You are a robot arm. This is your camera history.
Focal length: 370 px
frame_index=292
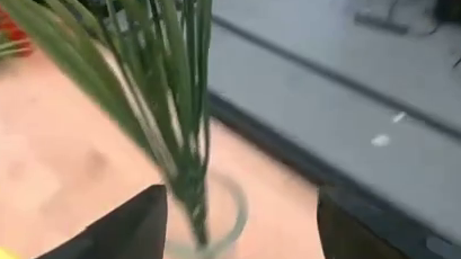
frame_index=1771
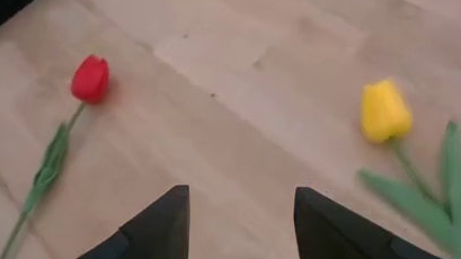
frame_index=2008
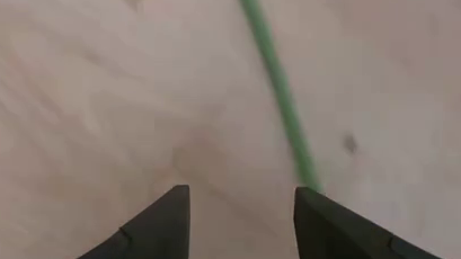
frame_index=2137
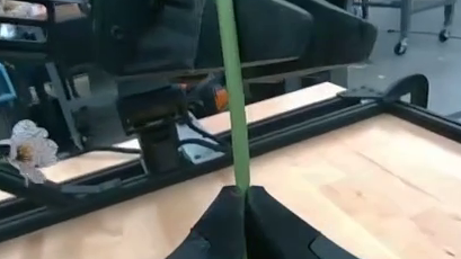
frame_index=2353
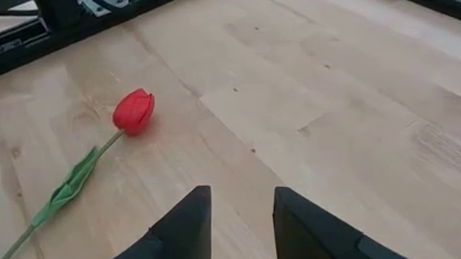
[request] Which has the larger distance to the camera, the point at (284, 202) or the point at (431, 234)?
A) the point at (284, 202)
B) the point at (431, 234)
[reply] B)
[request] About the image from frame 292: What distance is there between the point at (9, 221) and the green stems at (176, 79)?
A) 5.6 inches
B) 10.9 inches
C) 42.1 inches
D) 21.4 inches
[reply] B)
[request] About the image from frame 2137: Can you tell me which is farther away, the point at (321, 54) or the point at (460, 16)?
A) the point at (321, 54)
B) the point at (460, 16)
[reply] B)
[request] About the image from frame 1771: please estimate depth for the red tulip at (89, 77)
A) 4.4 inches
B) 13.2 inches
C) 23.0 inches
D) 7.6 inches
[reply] B)
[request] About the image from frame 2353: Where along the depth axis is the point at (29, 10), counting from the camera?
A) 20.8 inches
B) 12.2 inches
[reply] A)
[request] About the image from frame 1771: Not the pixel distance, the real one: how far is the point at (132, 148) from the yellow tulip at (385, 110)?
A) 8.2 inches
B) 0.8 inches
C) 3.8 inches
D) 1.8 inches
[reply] A)
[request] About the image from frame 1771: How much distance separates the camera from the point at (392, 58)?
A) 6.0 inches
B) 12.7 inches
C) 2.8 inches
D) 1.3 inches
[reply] B)
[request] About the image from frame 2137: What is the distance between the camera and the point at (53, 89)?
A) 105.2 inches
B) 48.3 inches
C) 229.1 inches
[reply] A)
